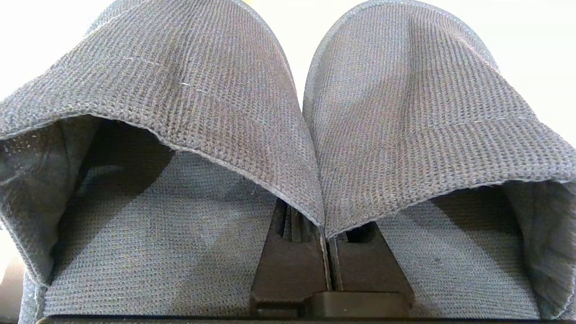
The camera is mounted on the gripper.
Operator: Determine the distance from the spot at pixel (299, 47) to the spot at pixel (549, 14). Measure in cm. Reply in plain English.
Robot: The Euclidean distance from the spot at pixel (299, 47) to the spot at pixel (549, 14) measures 46.4 cm.
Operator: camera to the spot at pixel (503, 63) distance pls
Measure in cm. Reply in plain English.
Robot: The spot at pixel (503, 63) has a depth from the camera of 53.5 cm.
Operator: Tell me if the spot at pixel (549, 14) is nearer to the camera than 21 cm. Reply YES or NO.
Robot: NO
